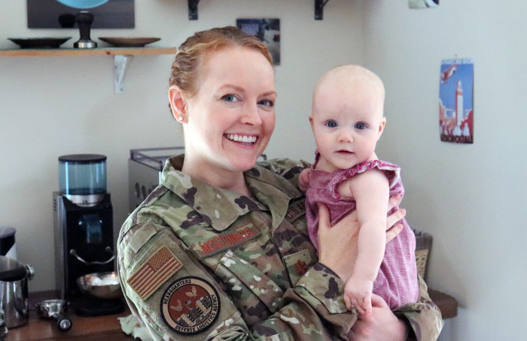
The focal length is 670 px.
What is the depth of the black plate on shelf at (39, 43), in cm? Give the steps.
Edge pixels: (7, 39), (71, 38)
Physical size ≈ 24.7 cm
Size in pixels = sqrt((71 - 7)^2 + (39 - 38)^2) = 64 px
Depth = focal length * physical size / size in pixels = 670 * 24.7 / 64 = 258.6 cm
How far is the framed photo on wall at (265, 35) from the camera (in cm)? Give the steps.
Edge pixels: (274, 18), (274, 65)
Physical size ≈ 22.1 cm
Size in pixels = 65 - 18 = 47 px
Depth = focal length * physical size / size in pixels = 670 * 22.1 / 47 = 315.0 cm
